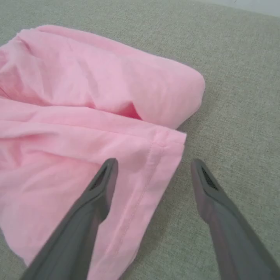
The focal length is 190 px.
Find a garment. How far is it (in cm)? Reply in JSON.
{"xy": [62, 116], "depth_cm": 14.8}
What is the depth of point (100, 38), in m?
0.189
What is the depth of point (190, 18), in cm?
25.2
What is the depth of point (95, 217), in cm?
7.8
